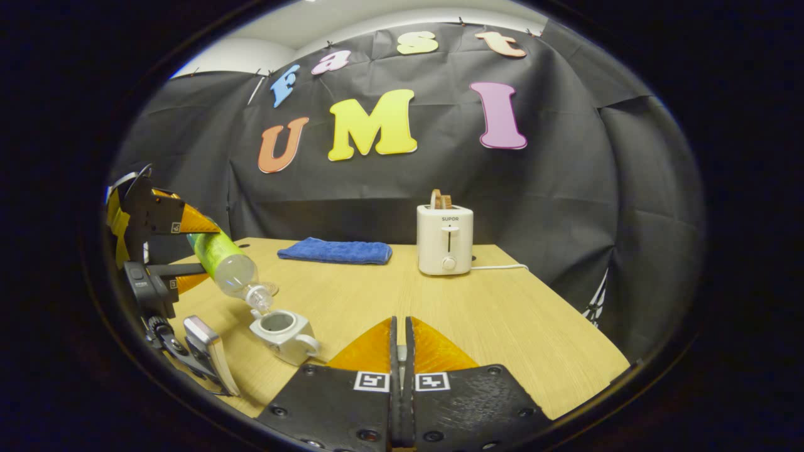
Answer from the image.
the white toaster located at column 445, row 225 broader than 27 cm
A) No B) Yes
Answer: A)
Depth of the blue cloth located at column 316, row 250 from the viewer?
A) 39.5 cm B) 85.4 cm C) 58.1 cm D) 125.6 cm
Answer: C)
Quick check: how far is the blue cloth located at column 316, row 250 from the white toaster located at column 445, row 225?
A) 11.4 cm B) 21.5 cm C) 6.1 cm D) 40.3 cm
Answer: D)
